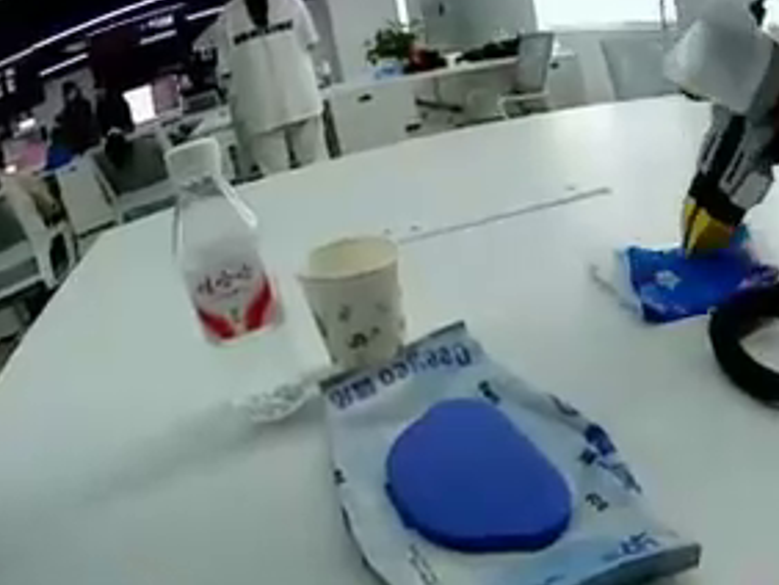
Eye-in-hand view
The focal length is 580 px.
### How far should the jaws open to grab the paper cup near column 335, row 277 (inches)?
2.2 inches.

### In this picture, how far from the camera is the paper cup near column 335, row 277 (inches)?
12.8 inches.

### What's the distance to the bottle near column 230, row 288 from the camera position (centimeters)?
30.3 centimeters.

